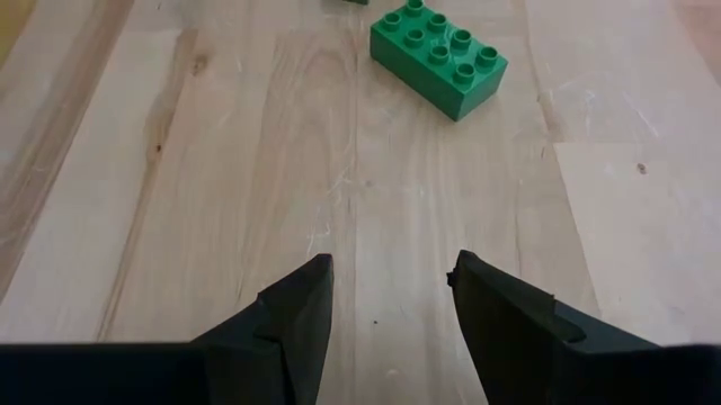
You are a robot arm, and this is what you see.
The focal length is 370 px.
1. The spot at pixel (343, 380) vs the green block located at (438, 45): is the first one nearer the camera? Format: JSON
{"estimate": true}
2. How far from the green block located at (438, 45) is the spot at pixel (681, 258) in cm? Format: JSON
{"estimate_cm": 13.6}
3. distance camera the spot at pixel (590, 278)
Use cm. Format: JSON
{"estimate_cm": 14.3}
